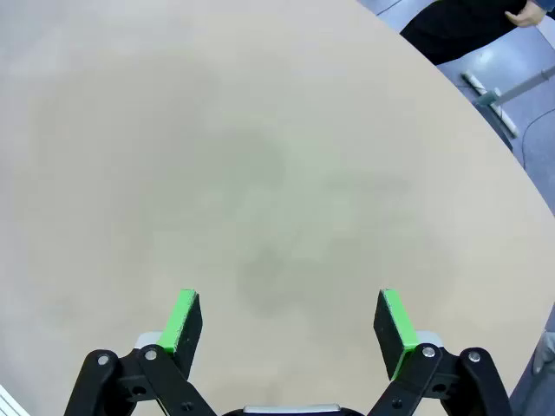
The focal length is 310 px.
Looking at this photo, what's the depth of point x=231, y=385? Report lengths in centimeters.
About 24.3 centimeters.
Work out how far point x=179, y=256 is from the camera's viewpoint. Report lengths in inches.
About 9.8 inches.
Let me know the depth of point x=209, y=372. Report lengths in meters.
About 0.241 meters.
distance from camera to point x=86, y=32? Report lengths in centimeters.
About 25.3 centimeters.
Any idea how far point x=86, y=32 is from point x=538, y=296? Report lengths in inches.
About 25.7 inches.
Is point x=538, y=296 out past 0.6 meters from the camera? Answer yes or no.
No.
